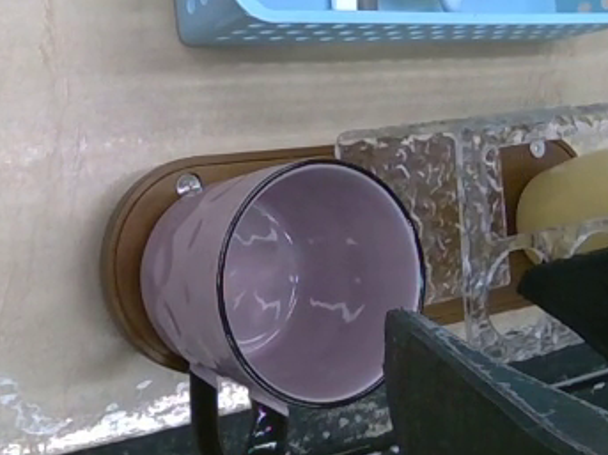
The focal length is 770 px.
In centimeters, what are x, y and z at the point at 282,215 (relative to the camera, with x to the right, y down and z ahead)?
(-1.1, -0.6, 34.4)

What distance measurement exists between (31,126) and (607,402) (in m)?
0.41

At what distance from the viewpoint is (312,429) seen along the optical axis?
0.42 m

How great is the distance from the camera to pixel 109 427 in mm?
352

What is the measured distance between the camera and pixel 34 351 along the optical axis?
0.33m

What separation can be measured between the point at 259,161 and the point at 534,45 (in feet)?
0.76

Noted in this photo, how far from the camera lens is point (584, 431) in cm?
9.3

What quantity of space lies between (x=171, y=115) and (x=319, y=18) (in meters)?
0.10

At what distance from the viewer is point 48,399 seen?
0.34m

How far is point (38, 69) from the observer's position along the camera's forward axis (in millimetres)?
333

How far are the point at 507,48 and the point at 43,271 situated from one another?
31.7cm

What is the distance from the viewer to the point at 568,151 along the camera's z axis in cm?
47.9

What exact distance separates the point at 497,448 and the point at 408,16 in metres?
0.27

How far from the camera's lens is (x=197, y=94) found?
0.38 m

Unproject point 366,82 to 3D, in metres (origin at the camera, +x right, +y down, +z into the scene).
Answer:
(0.033, -0.081, 0.433)

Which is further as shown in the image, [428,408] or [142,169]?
[142,169]

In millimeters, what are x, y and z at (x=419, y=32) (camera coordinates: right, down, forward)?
(56, -97, 388)

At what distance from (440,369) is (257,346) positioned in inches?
9.14

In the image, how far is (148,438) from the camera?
14.31 inches
